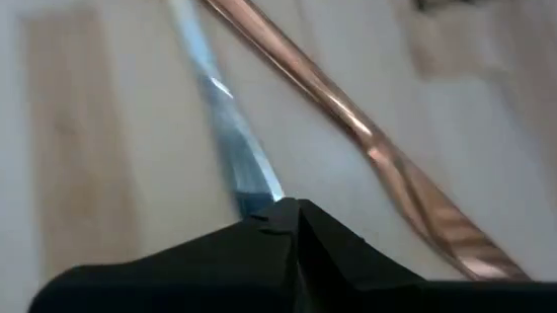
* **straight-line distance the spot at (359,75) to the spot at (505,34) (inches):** 3
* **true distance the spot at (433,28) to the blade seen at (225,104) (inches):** 4
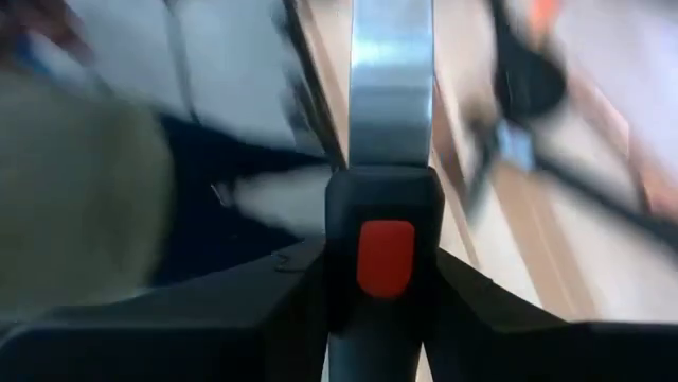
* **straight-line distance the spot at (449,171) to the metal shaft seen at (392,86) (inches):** 11
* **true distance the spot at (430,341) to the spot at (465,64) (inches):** 13
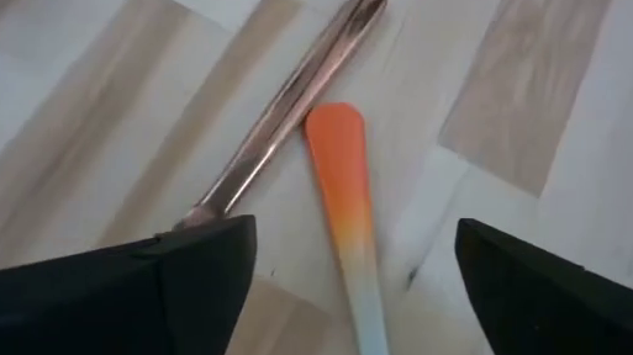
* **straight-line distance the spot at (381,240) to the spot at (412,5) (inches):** 4
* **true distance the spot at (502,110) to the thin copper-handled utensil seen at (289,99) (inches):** 3
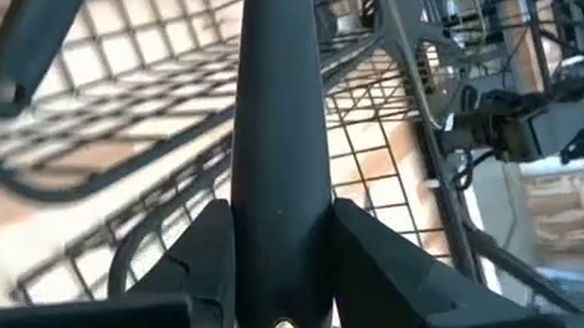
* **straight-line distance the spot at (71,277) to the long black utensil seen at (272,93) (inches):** 8
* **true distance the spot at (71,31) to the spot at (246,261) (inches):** 9
